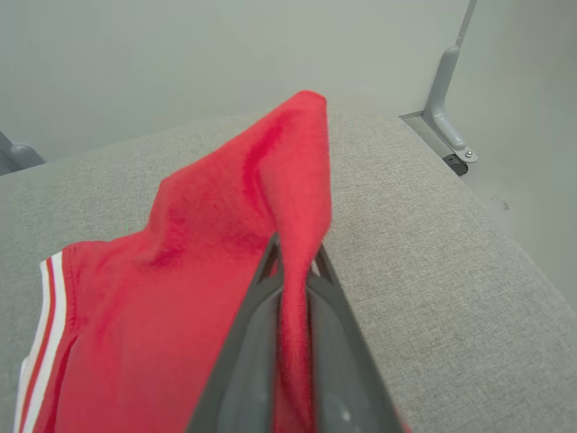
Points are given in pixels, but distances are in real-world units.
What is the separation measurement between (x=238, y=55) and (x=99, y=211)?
1.443 feet

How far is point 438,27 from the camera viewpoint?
0.637 m

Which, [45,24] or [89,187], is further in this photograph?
[45,24]

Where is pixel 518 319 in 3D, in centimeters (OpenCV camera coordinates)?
(14.7, 6.6, 18.8)

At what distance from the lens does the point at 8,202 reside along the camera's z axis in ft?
0.873

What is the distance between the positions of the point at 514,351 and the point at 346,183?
0.544 ft

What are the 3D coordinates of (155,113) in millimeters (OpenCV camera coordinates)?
(-275, -212, 603)

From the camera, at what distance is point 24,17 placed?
0.420 m

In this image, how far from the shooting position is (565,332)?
0.186 m

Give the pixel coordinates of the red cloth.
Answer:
[187,289]

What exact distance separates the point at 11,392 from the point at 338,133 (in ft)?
1.078

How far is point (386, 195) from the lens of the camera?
0.845 feet

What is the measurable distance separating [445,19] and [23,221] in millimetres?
807

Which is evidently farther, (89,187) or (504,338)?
(89,187)

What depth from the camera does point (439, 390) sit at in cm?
16.1

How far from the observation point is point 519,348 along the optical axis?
17.8cm

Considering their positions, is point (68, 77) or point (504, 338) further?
point (68, 77)

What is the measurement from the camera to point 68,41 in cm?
46.3
